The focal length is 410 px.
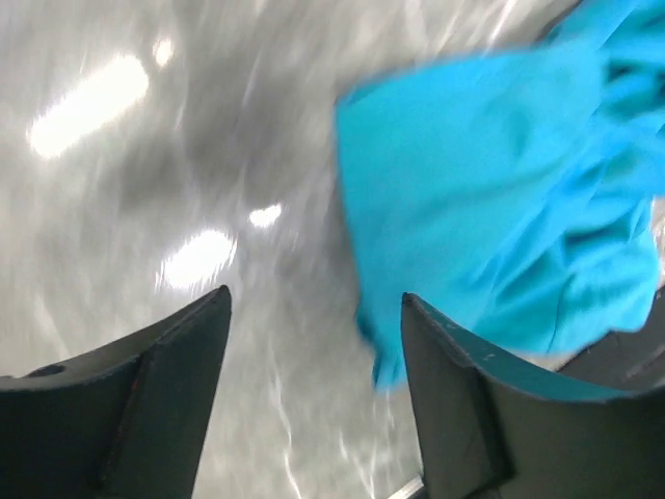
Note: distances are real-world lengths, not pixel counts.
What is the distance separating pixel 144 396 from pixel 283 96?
16.7 cm

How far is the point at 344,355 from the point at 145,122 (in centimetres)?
18.8

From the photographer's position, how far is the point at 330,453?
314 millimetres

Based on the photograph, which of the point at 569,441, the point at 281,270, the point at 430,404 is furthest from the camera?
the point at 281,270

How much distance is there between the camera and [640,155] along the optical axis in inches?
9.47

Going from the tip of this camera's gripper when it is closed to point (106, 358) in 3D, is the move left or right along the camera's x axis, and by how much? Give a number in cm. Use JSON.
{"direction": "left", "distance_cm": 4.1}

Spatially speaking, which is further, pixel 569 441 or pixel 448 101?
pixel 448 101

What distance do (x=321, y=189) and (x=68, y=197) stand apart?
5.01 inches

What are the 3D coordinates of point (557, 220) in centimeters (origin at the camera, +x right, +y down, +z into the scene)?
(12.8, -1.8, 22.8)

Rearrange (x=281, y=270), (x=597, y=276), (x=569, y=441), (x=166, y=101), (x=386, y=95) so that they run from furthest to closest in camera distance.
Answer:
1. (x=597, y=276)
2. (x=281, y=270)
3. (x=386, y=95)
4. (x=166, y=101)
5. (x=569, y=441)

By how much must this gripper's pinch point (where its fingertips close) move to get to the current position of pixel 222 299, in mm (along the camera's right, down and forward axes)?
(-31, -1, -10)

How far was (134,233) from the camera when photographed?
0.209 m

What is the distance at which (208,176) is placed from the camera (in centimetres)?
21.0

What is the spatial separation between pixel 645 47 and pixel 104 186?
1.001 feet

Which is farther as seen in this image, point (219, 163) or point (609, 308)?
point (609, 308)

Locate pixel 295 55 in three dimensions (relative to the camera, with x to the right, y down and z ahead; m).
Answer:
(-0.018, -0.098, 0.203)

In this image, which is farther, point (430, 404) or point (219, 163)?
point (219, 163)

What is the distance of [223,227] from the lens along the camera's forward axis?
222 mm

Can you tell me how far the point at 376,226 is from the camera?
0.224m

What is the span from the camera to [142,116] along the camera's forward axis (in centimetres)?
19.1

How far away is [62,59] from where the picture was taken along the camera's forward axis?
0.173m

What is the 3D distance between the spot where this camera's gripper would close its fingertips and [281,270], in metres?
0.097

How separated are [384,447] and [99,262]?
0.840 ft

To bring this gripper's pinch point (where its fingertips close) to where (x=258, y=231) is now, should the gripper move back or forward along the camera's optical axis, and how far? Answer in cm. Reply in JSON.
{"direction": "forward", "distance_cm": 8.0}

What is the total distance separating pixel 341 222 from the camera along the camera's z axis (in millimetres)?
244

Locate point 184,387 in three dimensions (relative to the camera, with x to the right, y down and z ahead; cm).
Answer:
(-3.7, 3.4, 10.3)

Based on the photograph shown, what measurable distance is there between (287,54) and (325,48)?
20 millimetres
